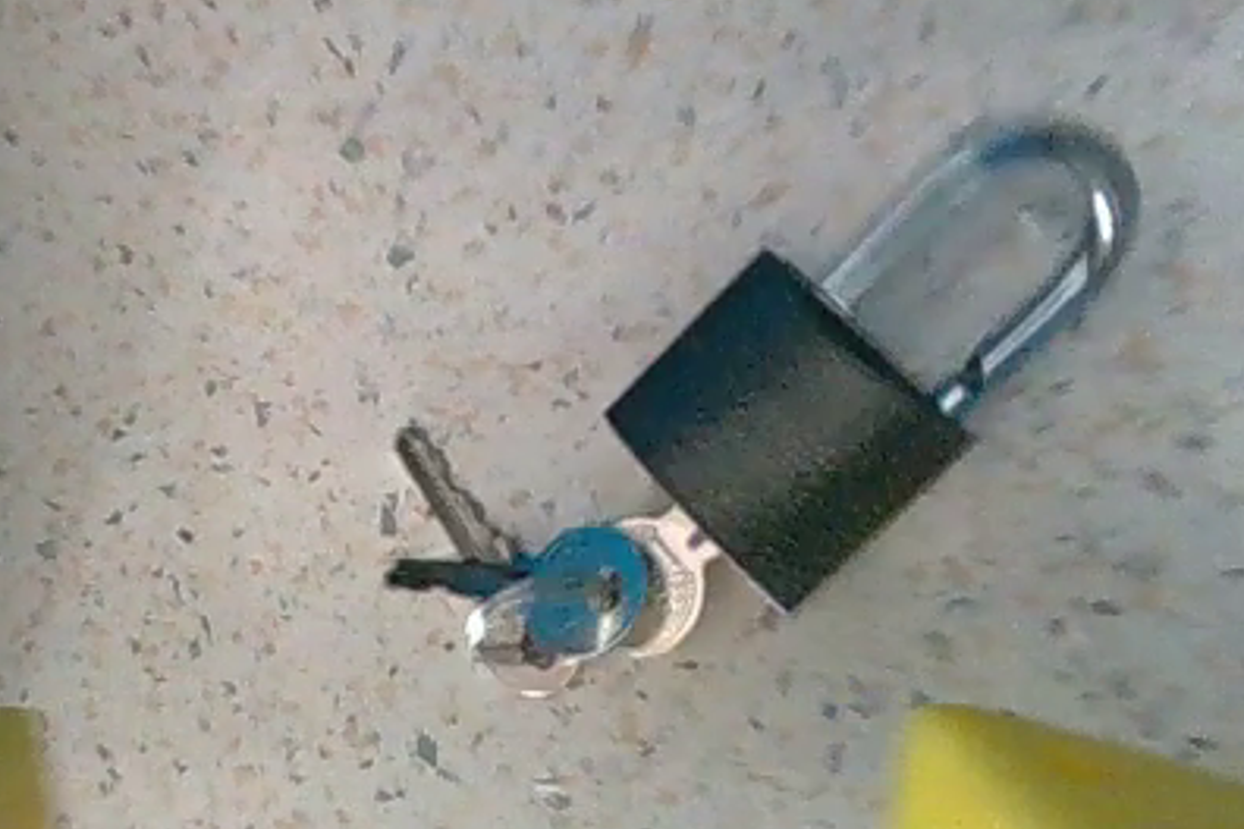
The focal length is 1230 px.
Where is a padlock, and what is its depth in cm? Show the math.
Pixel: (777, 425)
Edges: (689, 525), (1085, 130)
Size in the image = sqrt((1085 - 689)^2 + (525 - 130)^2) = 559 px
True size: about 6.3 cm
Depth = focal length * true size / size in the image = 1230 * 6.3 / 559 = 13.9 cm
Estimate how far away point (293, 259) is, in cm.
18.0
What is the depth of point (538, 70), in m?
0.165
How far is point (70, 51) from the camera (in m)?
0.200
